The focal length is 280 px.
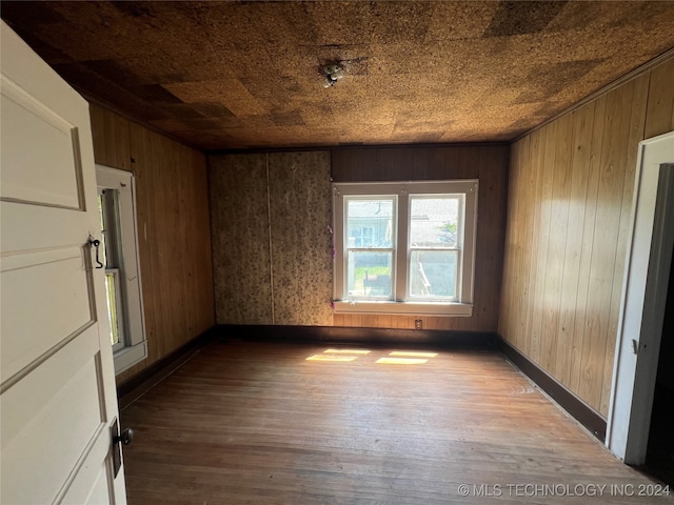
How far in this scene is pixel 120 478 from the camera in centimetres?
100

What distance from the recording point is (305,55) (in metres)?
1.52

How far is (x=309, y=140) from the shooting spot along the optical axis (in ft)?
10.2

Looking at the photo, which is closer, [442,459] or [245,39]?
[245,39]

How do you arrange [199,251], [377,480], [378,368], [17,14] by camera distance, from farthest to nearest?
[199,251] → [378,368] → [377,480] → [17,14]

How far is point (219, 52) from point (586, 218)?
8.67 ft

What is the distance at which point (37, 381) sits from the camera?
24.3 inches

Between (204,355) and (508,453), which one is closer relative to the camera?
(508,453)

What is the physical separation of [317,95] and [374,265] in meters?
2.11

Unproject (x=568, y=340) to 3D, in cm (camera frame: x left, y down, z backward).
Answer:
(-183, 70, -222)

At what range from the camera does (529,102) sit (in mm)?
2129

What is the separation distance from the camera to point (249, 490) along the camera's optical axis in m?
1.56

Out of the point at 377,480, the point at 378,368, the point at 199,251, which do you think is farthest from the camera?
the point at 199,251

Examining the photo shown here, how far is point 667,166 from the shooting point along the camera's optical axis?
151 cm

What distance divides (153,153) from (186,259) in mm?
1150

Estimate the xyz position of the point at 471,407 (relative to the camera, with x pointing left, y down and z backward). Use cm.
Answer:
(-109, 126, -227)

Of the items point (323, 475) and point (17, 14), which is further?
point (323, 475)

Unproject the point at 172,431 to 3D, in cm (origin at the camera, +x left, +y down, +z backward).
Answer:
(119, 129, -201)

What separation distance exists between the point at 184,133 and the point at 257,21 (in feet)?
6.43

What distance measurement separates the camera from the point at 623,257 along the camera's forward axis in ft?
5.68

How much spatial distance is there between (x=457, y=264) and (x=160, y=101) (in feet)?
11.0

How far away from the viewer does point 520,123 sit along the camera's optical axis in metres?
2.58

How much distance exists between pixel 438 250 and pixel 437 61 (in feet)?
7.31
